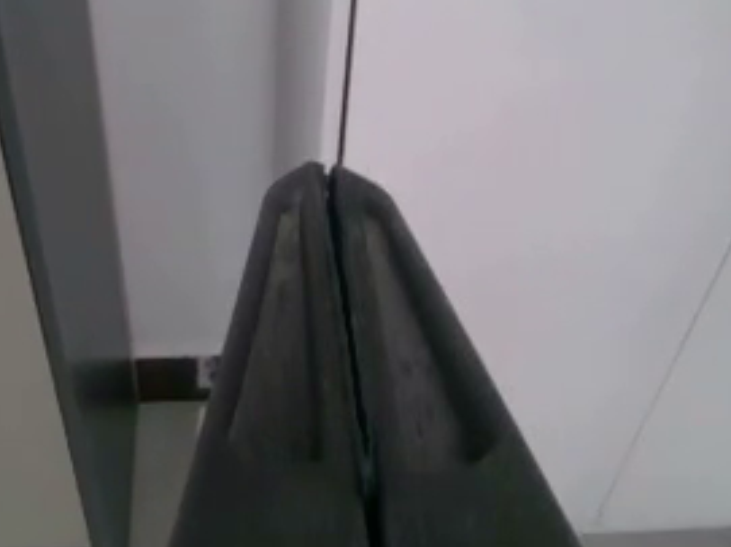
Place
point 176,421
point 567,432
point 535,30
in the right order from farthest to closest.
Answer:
point 176,421 → point 567,432 → point 535,30

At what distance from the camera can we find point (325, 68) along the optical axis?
0.39 meters

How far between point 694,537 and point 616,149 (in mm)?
486

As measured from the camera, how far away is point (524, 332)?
20.66 inches

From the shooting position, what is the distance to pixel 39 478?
1.872 ft

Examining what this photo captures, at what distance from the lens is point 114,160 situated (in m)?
0.69

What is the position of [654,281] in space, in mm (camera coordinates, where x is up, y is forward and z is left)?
(-4, 508, -156)

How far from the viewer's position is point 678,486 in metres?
0.67

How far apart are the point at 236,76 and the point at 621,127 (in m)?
0.32

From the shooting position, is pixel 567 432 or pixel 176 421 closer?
pixel 567 432

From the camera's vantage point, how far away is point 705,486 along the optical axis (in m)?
0.67

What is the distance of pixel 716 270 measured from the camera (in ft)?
1.68

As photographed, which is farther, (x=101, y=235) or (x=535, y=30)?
(x=101, y=235)

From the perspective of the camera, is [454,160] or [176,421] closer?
[454,160]

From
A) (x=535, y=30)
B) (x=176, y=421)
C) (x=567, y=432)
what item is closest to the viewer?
(x=535, y=30)

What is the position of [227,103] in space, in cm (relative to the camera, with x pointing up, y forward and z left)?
(13.1, 66.9, 10.7)

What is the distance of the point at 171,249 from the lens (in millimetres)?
762

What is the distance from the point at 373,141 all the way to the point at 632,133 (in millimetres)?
124

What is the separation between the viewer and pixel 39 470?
0.56 meters

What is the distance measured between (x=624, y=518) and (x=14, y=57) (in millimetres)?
543

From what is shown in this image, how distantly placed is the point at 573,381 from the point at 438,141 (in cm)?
21.1

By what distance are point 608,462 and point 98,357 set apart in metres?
0.36

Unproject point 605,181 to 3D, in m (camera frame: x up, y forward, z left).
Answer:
(0.046, 0.452, -0.117)
